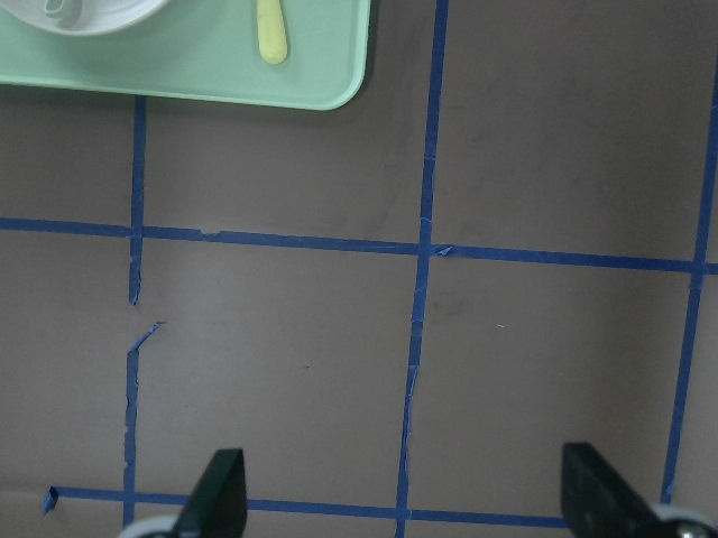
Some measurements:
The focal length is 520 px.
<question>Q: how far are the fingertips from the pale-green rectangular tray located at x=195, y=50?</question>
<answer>~38.0 centimeters</answer>
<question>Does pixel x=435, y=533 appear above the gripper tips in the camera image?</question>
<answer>no</answer>
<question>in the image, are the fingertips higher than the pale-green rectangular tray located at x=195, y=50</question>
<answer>no</answer>
